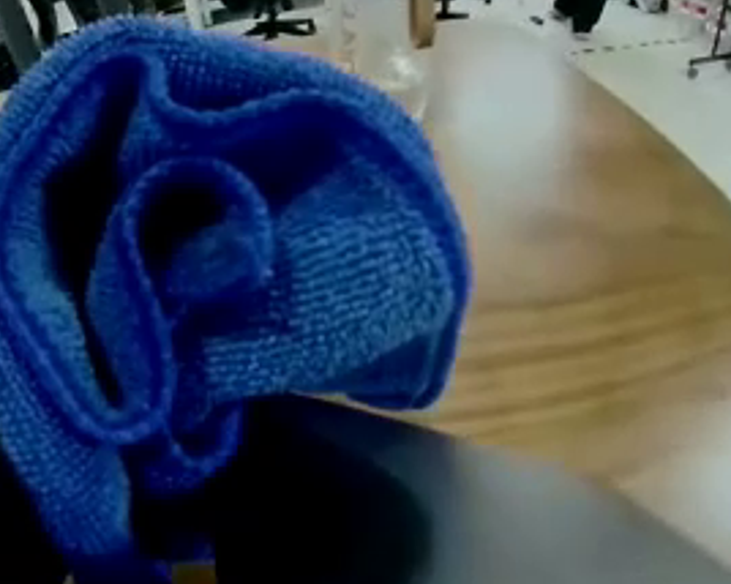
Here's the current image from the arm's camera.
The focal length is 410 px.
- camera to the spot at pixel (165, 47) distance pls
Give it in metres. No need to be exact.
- 0.05 metres.
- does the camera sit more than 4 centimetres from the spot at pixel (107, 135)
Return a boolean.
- True
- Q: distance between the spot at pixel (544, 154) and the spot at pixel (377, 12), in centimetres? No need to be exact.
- 16 centimetres.
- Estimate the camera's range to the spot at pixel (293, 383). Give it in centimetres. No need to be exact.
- 7 centimetres.
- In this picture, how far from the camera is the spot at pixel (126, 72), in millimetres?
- 48 millimetres.
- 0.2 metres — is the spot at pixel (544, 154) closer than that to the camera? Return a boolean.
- False
